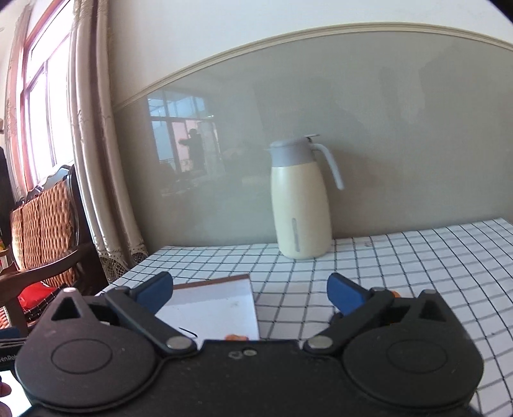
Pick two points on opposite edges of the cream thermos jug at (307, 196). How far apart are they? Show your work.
Real span: about 26.9 cm
Edges: (302, 137), (313, 257)
Span in the image = sqrt((313 - 302)^2 + (257 - 137)^2) = 121 px
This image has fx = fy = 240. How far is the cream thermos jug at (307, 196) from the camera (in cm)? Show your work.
Distance from the camera = focal length * real span / span in the image = 240 * 26.9 / 121 = 53.4 cm
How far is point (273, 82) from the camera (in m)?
0.554
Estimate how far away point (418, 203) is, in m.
0.518
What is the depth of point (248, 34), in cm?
52.8
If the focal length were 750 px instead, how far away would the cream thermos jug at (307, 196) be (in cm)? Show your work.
Distance from the camera = focal length * real span / span in the image = 750 * 26.9 / 121 = 166.7 cm
